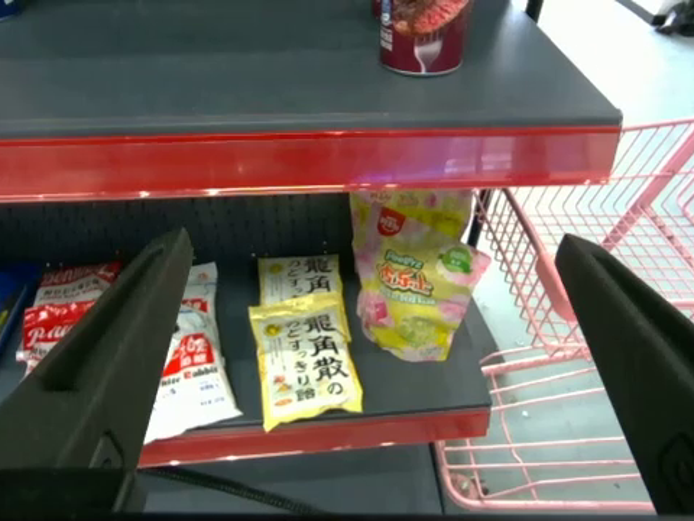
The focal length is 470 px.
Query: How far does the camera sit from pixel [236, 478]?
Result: 871 mm.
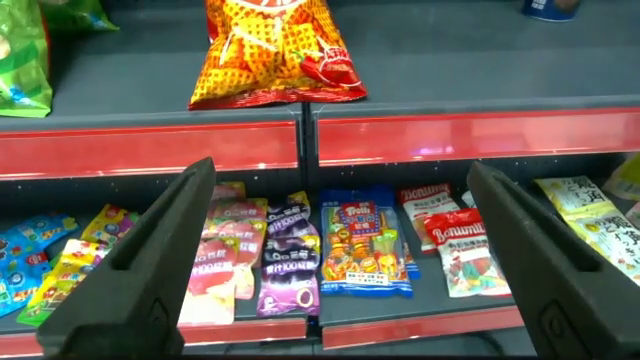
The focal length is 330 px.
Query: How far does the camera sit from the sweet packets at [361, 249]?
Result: 591 mm.
